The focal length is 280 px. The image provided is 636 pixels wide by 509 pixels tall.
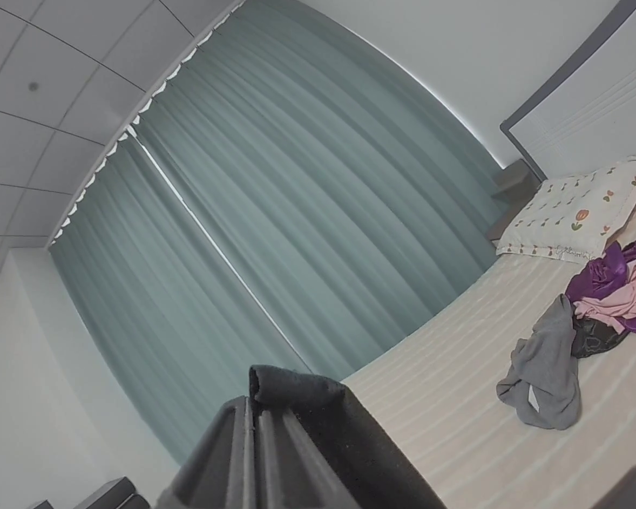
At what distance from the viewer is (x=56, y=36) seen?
0.90m

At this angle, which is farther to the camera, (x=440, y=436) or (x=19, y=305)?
(x=19, y=305)

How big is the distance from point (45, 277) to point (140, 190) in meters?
1.42

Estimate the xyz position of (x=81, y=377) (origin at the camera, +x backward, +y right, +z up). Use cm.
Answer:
(-167.6, -193.1, -107.2)

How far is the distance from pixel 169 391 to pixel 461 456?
85.22 inches

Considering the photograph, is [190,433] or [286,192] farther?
[190,433]

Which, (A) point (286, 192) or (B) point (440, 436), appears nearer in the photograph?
(B) point (440, 436)

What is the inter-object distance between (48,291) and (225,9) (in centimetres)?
299.7

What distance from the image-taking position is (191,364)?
1869 mm

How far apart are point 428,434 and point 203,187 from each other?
1.83 m

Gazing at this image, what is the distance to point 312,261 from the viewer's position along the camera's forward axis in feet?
5.67

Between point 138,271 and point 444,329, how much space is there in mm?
2090

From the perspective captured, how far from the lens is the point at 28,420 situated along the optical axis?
1180 millimetres

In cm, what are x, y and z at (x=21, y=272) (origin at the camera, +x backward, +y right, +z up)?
(-164.4, -268.1, -16.7)

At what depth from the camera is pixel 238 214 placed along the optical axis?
1775mm

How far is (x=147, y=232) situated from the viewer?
1879 millimetres

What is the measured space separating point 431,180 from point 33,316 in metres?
3.30

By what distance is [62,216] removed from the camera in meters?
1.98

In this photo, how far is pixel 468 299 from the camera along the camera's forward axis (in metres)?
1.21

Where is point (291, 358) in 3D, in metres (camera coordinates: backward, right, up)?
(-1.763, -0.153, -0.678)

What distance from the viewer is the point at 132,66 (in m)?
1.51
